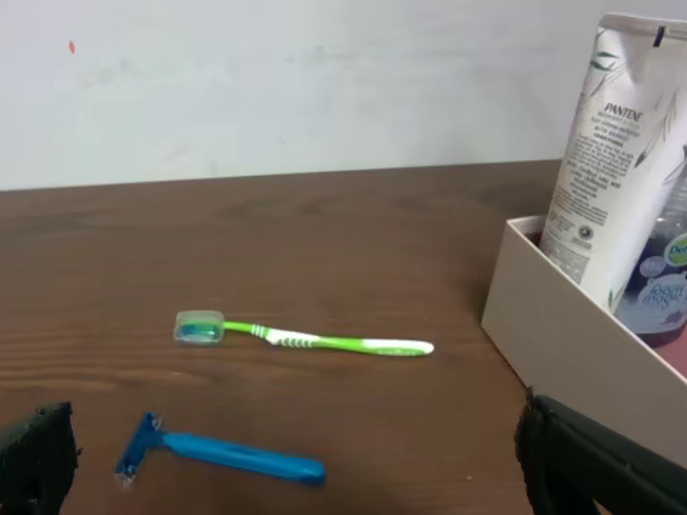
1. Were the tube dragged directly toward the gripper, would it drift right or left in this view?
left
2. Which way should the tube slide to reach the farther side edge of the photo, right or left?
left
